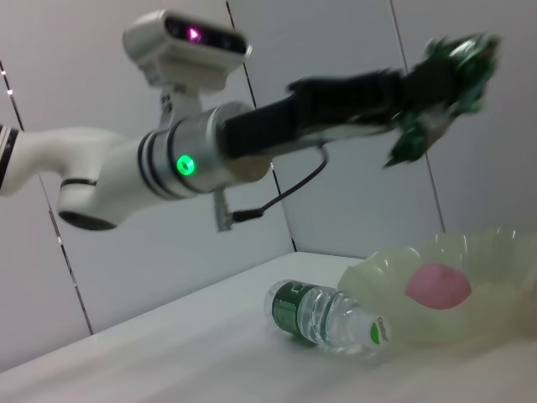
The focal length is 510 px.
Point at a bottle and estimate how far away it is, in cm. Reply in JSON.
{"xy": [317, 314], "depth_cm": 50.7}
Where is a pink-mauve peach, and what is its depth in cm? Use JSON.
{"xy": [437, 285], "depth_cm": 51.8}
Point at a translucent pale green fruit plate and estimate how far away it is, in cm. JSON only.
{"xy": [497, 259], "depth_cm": 56.4}
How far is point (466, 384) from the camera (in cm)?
40.5
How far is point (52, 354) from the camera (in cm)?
77.9
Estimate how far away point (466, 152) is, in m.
0.59
